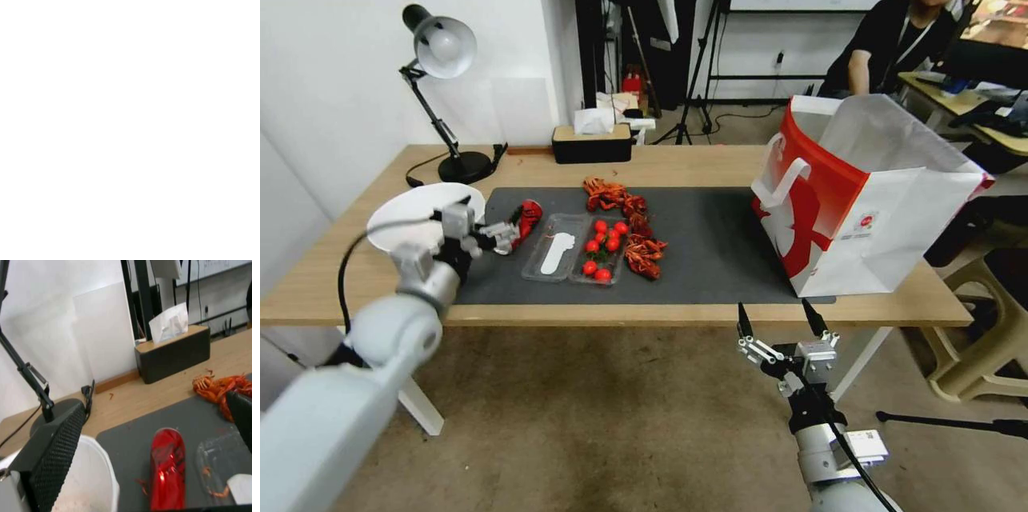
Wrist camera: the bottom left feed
Which of the red drink can at pixel (167, 466) and the spot at (219, 428) is at the front, depth-wise? Reply in plain English.
The red drink can at pixel (167, 466), by the look of it.
How much farther into the scene does the spot at (229, 420) lie than the spot at (186, 492)? Answer in a sentence.
It's 0.07 m deeper.
What's the depth of the spot at (188, 329) in this frame? Tell me briefly.
Roughly 0.55 m.
Tell me the distance from the viewpoint to the spot at (8, 302). Tell me briefly.
Somewhere near 0.50 m.
What's the distance between the spot at (227, 273) and the red drink can at pixel (167, 466)? Tell me briefly.
Roughly 3.00 m.
Estimate depth: the spot at (149, 450). Tell me briefly.
Somewhere near 0.33 m.
camera to the spot at (227, 273) distance pls
Answer in a sentence.
It's 2.45 m away.
How distant is the spot at (186, 492) from the spot at (219, 428)? Tell me briefly.
Straight line: 0.13 m.
